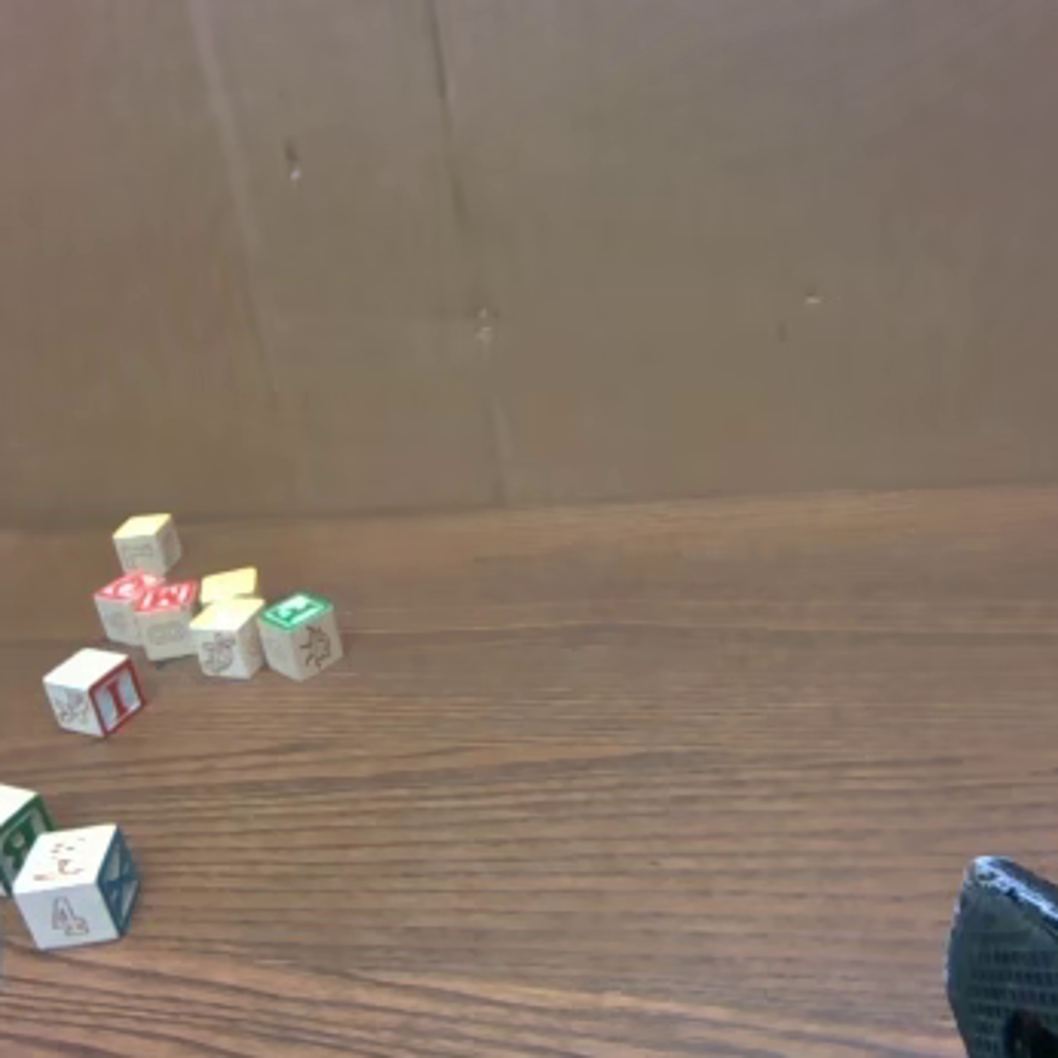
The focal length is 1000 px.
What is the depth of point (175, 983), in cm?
33.4
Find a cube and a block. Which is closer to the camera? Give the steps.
Cube: pixel (96, 698), depth ≈ 47.1 cm
Block: pixel (77, 888), depth ≈ 34.3 cm
Depths: 34.3 < 47.1
Closer to the camera: block
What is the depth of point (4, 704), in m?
0.523
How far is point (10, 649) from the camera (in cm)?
57.8
